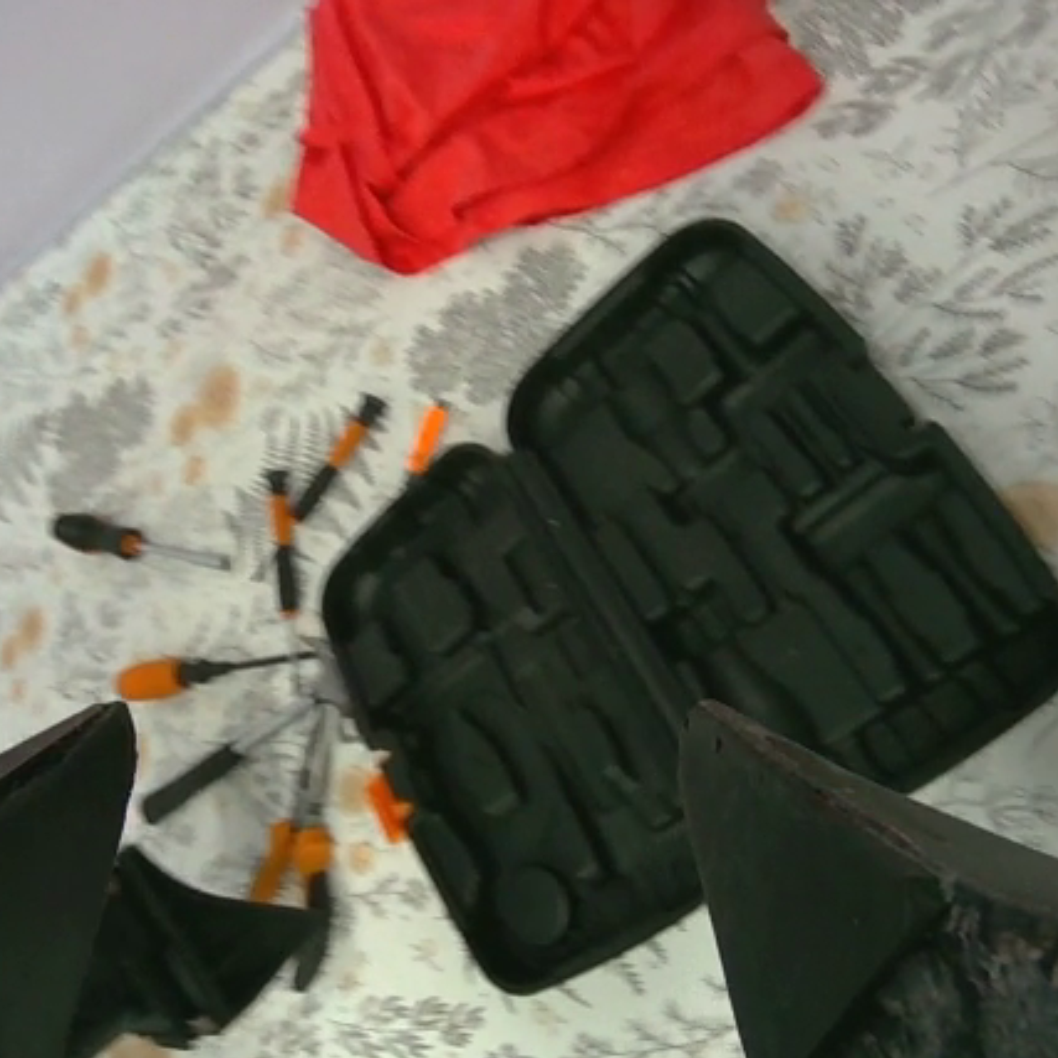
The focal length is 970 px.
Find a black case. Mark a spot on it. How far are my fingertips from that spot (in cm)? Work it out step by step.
Where the fingertips would meet: pixel (403, 727), depth ≈ 14.9 cm
Black case: pixel (722, 514), depth ≈ 41.9 cm
Forward = object depth − fingertip depth = 41.9 − 14.9 = 27.0 cm
Right of the fingertips ≈ 13.7 cm
Down from the fingertips ≈ -5.8 cm
Straight-line distance = √(forward² + right² + down²) = √(27.0² + 13.7² + (-5.8)²) = 30.8 cm
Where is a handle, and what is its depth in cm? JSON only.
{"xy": [177, 794], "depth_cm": 64.5}
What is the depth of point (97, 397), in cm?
78.6
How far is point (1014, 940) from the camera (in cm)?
6.6
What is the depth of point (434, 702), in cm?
51.7
